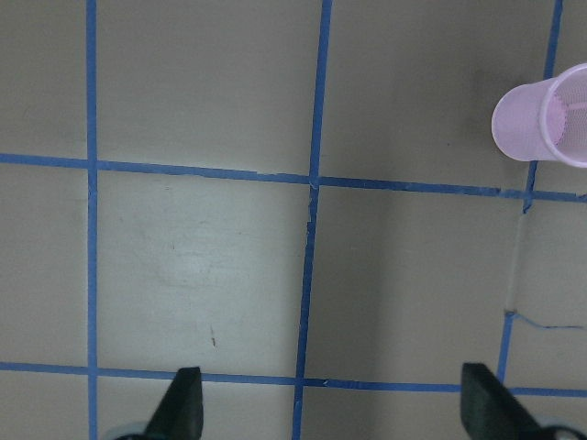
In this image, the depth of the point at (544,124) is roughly 36.8 centimetres.
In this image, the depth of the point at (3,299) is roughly 48.0 centimetres.
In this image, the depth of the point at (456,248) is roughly 48.7 centimetres.
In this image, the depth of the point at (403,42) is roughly 45.0 centimetres.
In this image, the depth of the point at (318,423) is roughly 51.6 centimetres.
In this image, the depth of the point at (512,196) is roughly 47.9 centimetres.
